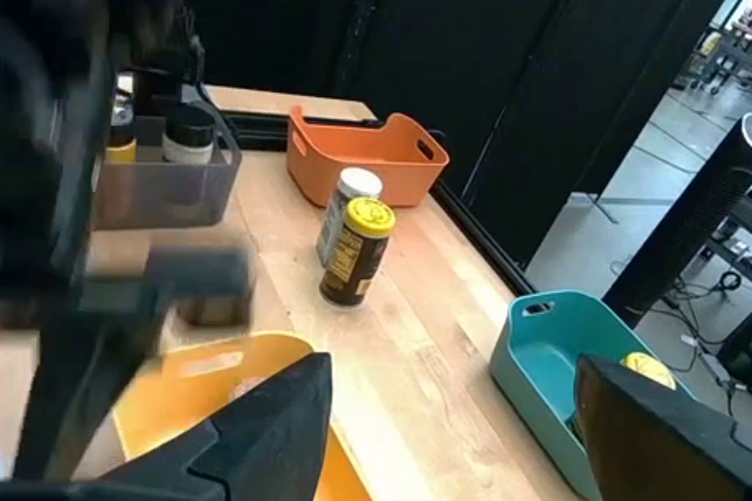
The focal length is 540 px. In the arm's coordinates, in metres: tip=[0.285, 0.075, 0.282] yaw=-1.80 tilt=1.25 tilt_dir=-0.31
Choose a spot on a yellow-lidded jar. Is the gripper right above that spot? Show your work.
Yellow-lidded jar: at (357, 252)
Going straight down, the gripper lands: below the picture
Error right in the picture ≈ 0.003 m
Error up in the picture ≈ 0.344 m
Picture right, in the arm's axes = (cos(yaw), sin(yaw)) = (cos(-1.80), sin(-1.80)) = (-0.227, -0.974)
Picture up, in the arm's axes = (-sin(yaw), cos(yaw)) = (0.974, -0.227)
Move = error right × picture right + error up × picture up = 0.003 × (-0.227, -0.974) + 0.344 × (0.974, -0.227) = (0.334, -0.081) m
Target = tip + move = (0.285, 0.075) + (0.334, -0.081) = (0.619, -0.006) m
Distance to move = √(0.334² + (-0.081)²) = 0.344 m
Lined up (within 0.02 m)? 0.344 ≥ 0.02, so no
